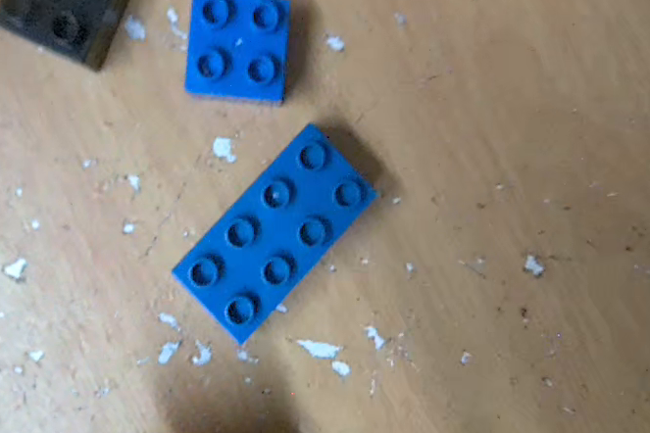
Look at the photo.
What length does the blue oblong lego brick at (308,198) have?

0.062 meters

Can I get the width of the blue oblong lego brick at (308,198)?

0.031 meters

